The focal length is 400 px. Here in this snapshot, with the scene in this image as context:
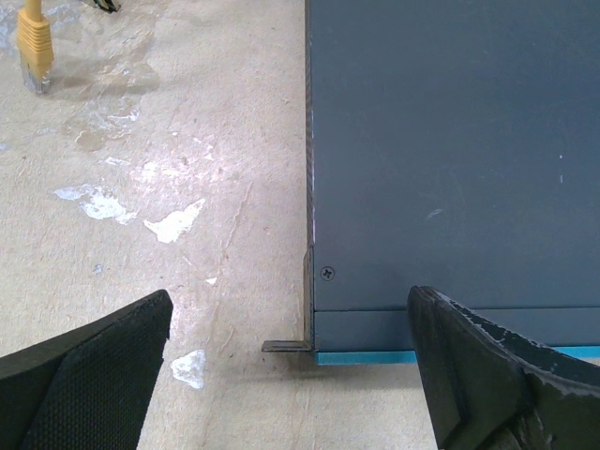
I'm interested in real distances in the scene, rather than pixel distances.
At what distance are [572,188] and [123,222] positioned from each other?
0.211 m

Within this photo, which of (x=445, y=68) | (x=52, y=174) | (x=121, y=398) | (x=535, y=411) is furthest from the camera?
(x=52, y=174)

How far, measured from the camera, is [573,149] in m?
0.176

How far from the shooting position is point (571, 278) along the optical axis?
162mm

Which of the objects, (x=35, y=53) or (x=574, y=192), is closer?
(x=574, y=192)

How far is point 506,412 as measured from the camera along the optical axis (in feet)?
0.245

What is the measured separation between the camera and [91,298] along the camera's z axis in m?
0.194

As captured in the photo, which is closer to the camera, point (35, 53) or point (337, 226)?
point (337, 226)

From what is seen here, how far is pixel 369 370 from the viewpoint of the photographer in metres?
0.192

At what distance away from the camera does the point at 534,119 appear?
7.03 inches

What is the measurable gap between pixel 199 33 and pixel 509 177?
0.182 metres

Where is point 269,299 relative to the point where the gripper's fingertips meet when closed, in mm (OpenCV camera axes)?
(-13, 11, 50)

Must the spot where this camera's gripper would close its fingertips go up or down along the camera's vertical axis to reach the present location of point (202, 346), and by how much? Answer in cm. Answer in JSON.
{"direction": "down", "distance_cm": 3.2}

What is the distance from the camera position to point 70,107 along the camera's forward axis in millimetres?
216

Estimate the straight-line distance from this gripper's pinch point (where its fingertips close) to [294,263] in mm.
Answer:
54

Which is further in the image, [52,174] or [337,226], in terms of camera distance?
[52,174]

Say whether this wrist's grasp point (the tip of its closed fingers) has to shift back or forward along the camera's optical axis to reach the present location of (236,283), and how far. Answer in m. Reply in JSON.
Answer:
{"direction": "forward", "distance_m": 0.051}

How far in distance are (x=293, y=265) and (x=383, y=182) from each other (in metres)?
0.064

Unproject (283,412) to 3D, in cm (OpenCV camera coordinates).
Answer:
(-0.8, 8.7, 18.7)

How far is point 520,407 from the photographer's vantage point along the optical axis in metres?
0.070

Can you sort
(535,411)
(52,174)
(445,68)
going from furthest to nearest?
1. (52,174)
2. (445,68)
3. (535,411)

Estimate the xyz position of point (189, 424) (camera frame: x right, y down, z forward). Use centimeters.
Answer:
(-5.0, 9.1, 18.4)

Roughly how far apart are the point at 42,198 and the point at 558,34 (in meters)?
0.267

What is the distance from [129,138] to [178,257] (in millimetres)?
69

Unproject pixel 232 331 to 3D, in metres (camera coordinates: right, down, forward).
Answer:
(-0.032, 0.051, 0.194)

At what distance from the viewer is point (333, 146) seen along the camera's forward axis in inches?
6.73

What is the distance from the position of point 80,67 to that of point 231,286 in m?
0.145
